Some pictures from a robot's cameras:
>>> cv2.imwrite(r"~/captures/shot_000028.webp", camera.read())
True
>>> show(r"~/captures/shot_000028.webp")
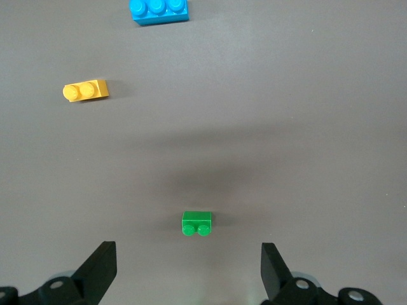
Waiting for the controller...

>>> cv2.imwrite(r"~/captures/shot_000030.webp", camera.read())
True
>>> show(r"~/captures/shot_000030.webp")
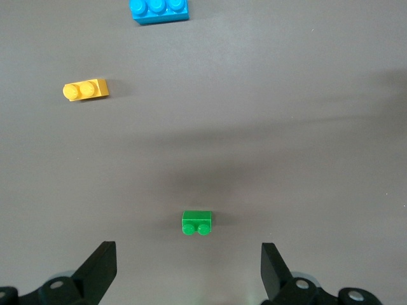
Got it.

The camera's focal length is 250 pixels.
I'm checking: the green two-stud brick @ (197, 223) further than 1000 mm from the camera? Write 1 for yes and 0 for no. 0
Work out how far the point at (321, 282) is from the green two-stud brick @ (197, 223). Approximately 365 mm.
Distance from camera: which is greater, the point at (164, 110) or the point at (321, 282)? The point at (321, 282) lies farther out.
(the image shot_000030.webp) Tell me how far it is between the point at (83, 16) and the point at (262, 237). About 581 mm apart.
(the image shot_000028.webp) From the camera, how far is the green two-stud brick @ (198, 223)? Close to 515 mm.
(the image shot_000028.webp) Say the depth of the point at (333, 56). 451 mm or so.
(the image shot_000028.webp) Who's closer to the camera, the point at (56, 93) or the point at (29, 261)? The nearer one is the point at (56, 93).
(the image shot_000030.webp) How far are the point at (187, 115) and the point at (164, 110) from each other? ~45 mm
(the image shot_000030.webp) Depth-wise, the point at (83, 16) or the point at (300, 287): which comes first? The point at (300, 287) is closest.
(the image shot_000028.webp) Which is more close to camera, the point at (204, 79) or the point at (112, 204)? Looks like the point at (204, 79).
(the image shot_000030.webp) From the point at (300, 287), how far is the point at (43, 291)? About 106 mm.
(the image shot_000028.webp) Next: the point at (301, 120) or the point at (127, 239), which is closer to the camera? Closer: the point at (301, 120)
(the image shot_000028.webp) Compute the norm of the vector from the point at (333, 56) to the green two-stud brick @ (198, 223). Somewhere around 415 mm.
